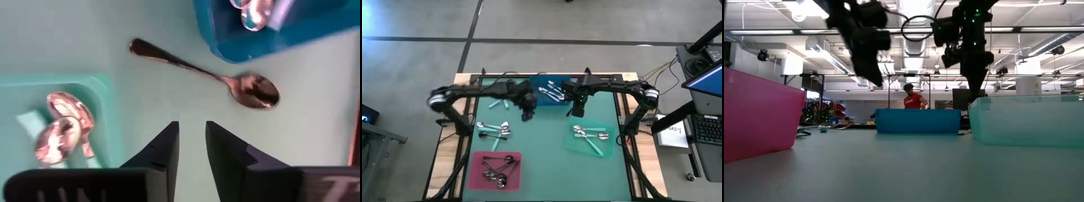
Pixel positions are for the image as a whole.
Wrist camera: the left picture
### To aim at the blue tray at column 264, row 34, where should the TCP go, across and up or down?
Options: left: 81 mm; up: 54 mm | right: 81 mm; down: 54 mm | right: 81 mm; up: 54 mm | left: 81 mm; down: 54 mm
right: 81 mm; up: 54 mm

### How far in front of the end effector tip, along its axis, is the blue tray at column 264, row 34?
Options: 79 mm | 164 mm | 113 mm
113 mm

### What depth would a depth sensor at the camera report for the teal tray at column 107, row 113?
Options: 408 mm | 209 mm
209 mm

### For the teal tray at column 107, row 113, what's the left/right correction for the gripper?
Options: right: 93 mm | left: 93 mm
left: 93 mm

